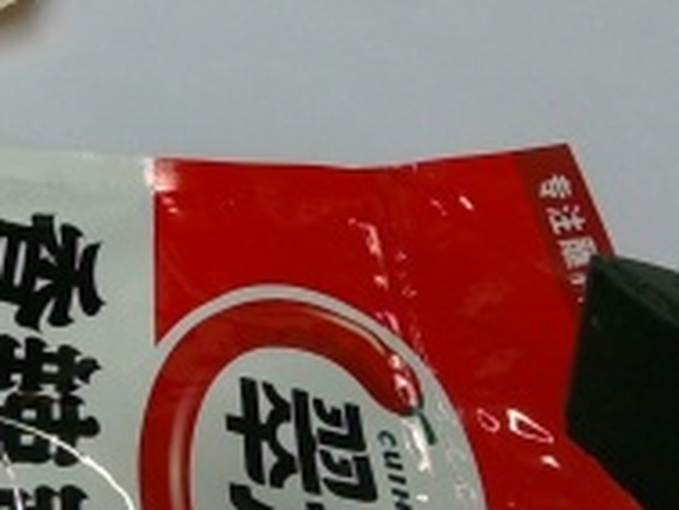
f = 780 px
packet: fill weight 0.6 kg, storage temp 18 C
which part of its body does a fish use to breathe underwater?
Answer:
A fish breathes underwater with its gills.
Estimate how far from the lens the surface at x=490, y=231 is. Roughly is fine. Answer in a sentence.
Answer:
The camera is separated from the surface at x=490, y=231 by 187 millimetres.
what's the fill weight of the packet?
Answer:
0.6 kg
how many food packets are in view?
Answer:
There is one packet in view.
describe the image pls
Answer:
A shiny red and white packet with Chinese characters and a chili pepper graphic lies on a pale surface, with a dark gripper part at the right edge.
Say the depth of the surface at x=95, y=490. Roughly is fine. Answer in a sentence.
Answer:
From the viewpoint of this photo, the surface at x=95, y=490 is 130 millimetres away.
Could you estimate how far the red pouch near x=267, y=353 is from the camera? Roughly is fine. Answer in a sentence.
Answer:
The z-distance from the camera to the red pouch near x=267, y=353 is 158 millimetres.
